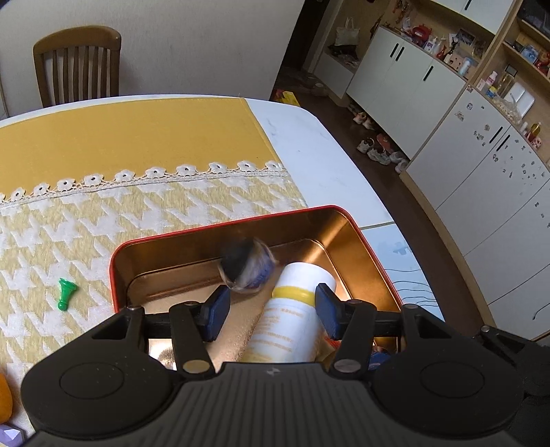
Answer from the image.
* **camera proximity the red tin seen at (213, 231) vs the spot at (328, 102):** red tin seen at (213, 231)
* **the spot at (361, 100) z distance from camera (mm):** 2066
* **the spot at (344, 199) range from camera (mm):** 323
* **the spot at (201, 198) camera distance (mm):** 253
